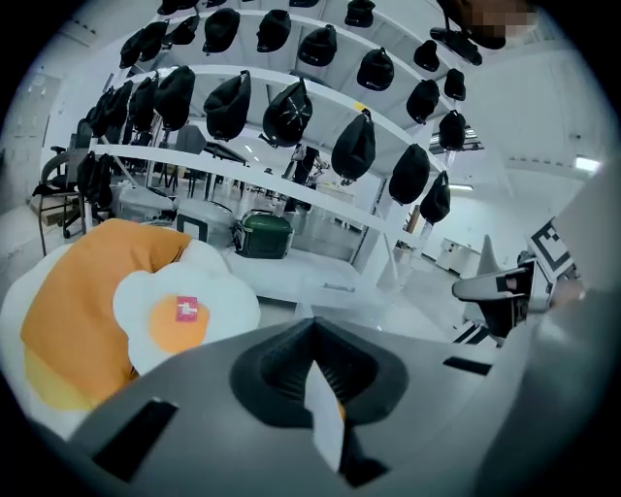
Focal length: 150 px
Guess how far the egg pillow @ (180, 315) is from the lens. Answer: Roughly 7.9 in from the viewpoint.
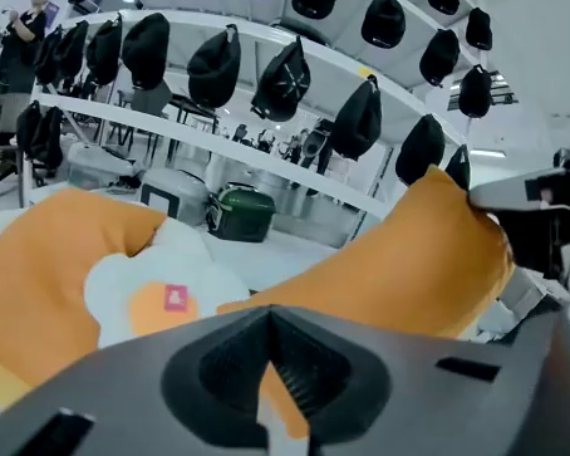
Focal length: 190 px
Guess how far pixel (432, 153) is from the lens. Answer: Roughly 20.2 in from the viewpoint.
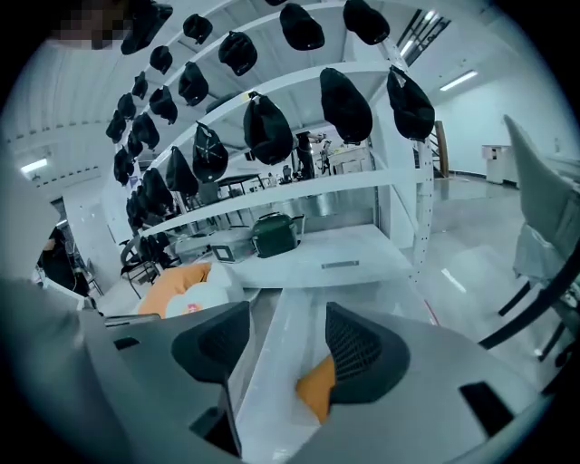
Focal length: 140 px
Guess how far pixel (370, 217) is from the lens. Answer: Roughly 39.5 in from the viewpoint.
